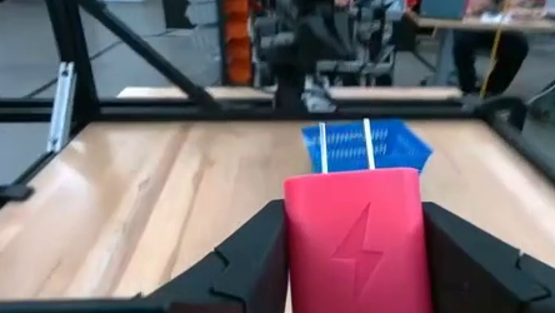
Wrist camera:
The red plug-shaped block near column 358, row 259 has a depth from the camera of 88 mm.
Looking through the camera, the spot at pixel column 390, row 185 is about 92 mm away.
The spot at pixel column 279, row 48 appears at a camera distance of 534 mm.
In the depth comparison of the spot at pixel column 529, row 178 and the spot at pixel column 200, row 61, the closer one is the spot at pixel column 529, row 178.
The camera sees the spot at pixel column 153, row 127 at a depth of 741 mm.
